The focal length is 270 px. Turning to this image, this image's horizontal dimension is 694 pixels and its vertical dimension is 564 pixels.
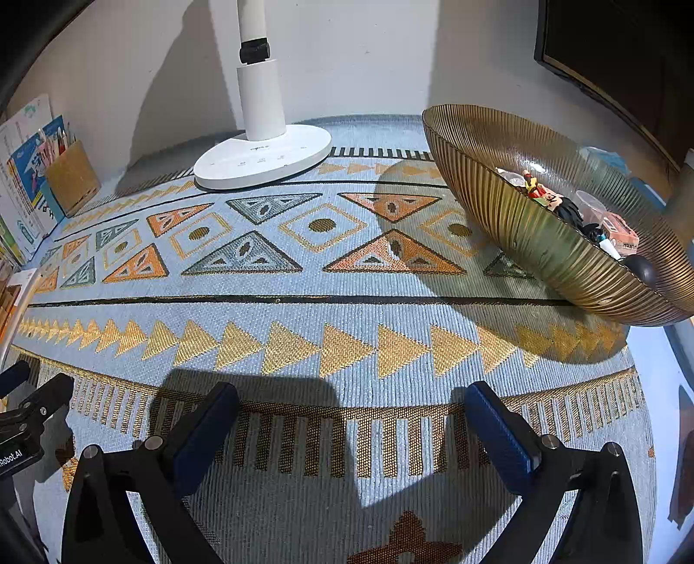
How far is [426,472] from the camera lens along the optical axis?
0.090m

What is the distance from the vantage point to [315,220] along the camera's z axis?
0.182 meters

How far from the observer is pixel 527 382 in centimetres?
11.0

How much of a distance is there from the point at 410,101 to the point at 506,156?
0.500ft

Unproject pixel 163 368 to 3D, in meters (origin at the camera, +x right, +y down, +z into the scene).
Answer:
(-0.100, 0.034, 0.116)

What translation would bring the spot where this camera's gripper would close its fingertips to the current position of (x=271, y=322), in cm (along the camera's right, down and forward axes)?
(-4.1, -2.8, 0.4)

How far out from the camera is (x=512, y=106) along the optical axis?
250 millimetres

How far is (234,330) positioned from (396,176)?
0.191 m

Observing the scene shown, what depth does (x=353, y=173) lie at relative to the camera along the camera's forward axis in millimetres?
225

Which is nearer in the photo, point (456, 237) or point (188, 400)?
point (188, 400)

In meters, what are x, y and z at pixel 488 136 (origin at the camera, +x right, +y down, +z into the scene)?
(0.145, -0.176, 0.210)

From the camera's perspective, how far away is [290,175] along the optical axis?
0.225 m

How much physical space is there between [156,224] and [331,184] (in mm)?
168

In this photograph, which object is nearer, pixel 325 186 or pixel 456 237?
pixel 456 237

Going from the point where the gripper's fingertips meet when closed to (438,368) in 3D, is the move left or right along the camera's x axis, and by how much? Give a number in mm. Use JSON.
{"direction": "right", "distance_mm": 40}

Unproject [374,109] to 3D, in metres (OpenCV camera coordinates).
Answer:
(0.034, -0.265, 0.288)

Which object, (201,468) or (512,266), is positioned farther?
(512,266)

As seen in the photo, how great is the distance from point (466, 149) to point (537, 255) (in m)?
0.169

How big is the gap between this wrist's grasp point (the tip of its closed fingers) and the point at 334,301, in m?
0.041

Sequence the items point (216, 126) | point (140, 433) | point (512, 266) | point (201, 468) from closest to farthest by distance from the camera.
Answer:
point (201, 468), point (140, 433), point (512, 266), point (216, 126)

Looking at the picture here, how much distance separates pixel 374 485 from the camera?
8.8 cm

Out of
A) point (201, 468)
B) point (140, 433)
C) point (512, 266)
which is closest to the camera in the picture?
point (201, 468)

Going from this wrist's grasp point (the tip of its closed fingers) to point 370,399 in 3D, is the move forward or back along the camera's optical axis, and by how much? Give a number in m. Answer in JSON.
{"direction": "back", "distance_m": 0.019}

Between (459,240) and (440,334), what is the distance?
0.260 feet

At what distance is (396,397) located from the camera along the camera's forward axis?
0.360ft

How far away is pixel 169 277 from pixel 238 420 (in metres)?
0.114

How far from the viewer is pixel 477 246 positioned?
0.167 m
